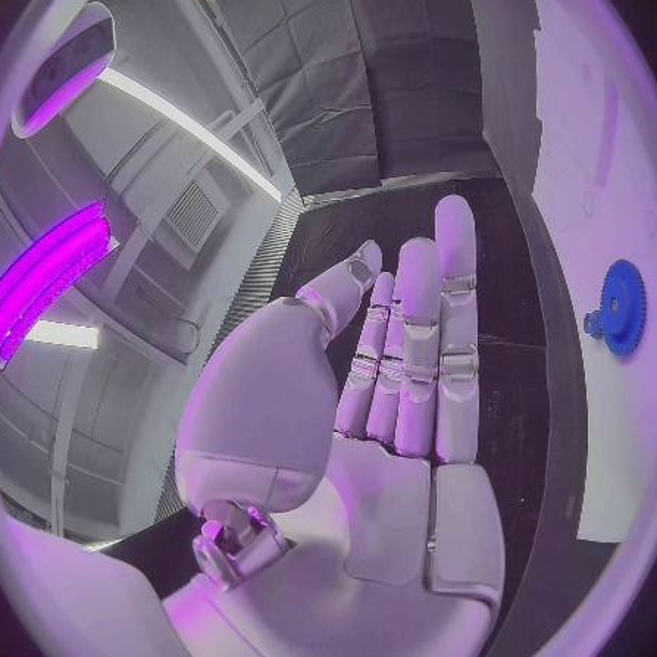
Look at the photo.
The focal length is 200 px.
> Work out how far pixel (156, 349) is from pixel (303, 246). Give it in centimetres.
126.1 cm
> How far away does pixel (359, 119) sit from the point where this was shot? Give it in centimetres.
87.0 cm
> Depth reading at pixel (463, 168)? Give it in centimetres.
85.1 cm
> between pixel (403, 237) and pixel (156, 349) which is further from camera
pixel (156, 349)
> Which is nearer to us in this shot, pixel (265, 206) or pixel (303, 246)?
pixel (303, 246)
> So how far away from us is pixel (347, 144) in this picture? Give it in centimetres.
101.2 cm
